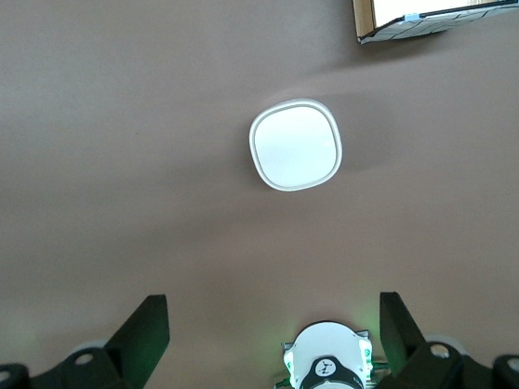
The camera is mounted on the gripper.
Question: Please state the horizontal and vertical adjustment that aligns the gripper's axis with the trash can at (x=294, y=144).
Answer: The gripper should go 1 mm left and 36 mm up.

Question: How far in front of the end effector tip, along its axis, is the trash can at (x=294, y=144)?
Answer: 383 mm or so.

